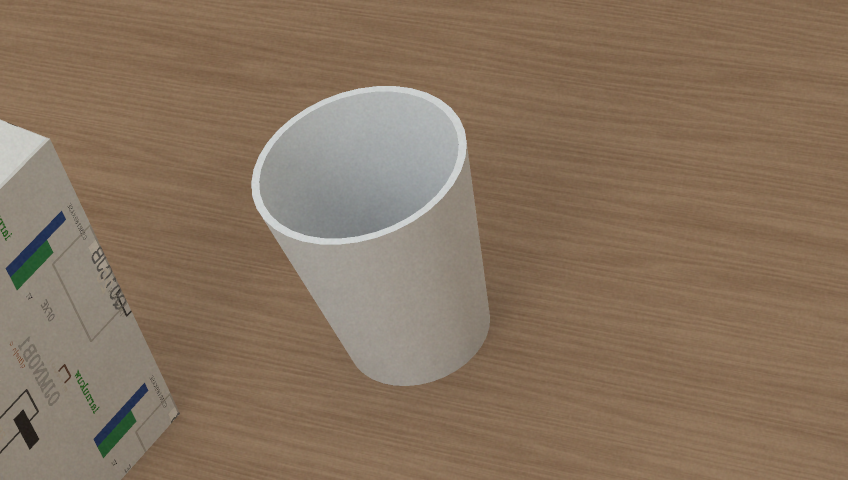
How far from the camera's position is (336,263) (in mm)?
962

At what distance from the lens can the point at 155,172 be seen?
1146mm

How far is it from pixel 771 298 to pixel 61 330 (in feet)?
0.88

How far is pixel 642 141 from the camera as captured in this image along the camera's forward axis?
3.564 ft

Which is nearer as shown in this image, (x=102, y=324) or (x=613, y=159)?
(x=102, y=324)

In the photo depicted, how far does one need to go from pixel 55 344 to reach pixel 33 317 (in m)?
0.02

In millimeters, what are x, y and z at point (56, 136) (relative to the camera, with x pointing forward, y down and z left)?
(1178, -46, 163)

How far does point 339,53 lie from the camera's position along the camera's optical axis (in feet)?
3.84

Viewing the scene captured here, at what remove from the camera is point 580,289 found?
1.04 metres

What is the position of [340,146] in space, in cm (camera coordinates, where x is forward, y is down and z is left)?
(101.7, -3.6, 3.2)

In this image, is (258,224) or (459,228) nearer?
(459,228)

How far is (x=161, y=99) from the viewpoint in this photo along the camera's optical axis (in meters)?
1.18

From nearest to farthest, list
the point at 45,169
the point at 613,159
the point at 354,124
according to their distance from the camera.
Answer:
the point at 45,169, the point at 354,124, the point at 613,159

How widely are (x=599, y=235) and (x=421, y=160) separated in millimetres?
85

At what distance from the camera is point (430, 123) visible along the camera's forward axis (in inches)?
39.39

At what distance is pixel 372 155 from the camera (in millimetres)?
1022

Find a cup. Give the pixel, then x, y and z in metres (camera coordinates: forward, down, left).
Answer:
(371, 183), at (1.030, -0.022, 0.020)

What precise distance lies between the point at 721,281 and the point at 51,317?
257mm
